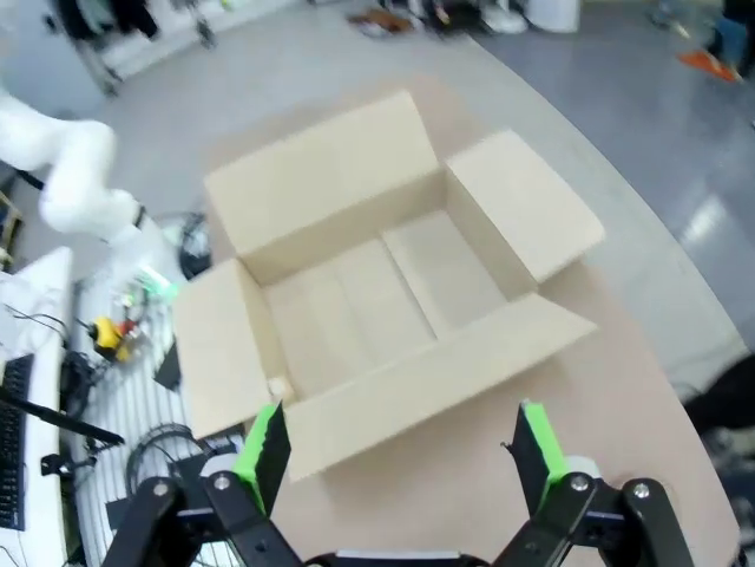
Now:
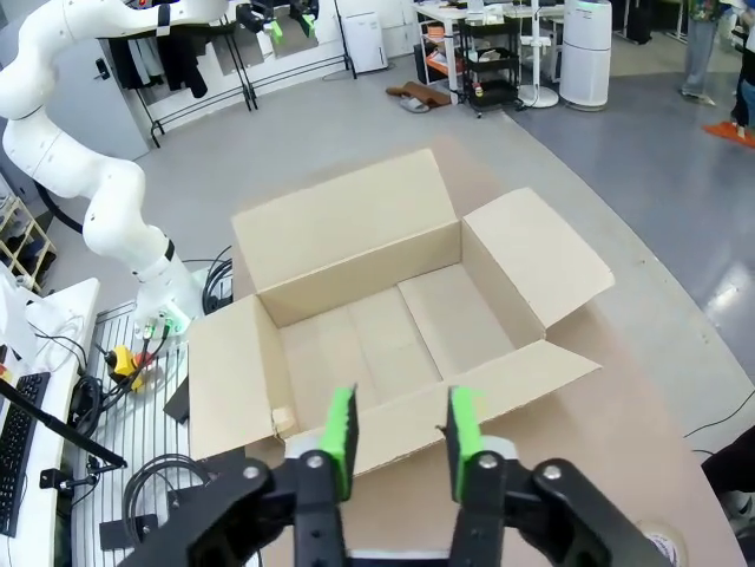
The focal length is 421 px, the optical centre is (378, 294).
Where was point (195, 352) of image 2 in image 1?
[180, 324]
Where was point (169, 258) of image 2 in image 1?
[139, 226]
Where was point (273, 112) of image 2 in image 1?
[231, 49]
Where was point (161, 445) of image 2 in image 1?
[155, 415]
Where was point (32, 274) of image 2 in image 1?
[3, 246]
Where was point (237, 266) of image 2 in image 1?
[213, 226]
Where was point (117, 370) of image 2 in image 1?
[101, 343]
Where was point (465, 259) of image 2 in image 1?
[449, 206]
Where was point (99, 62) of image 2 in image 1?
[46, 17]
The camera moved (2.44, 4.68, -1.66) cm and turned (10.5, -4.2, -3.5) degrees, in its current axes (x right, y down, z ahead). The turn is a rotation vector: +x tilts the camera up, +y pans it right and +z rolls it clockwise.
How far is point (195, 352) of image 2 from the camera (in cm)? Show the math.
In image 1: (180, 324)
Lens distortion: too large to triangulate
Depth ≈ 58.1 cm
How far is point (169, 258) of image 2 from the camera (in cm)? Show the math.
In image 1: (139, 226)
Lens distortion: too large to triangulate
Depth ≈ 84.0 cm
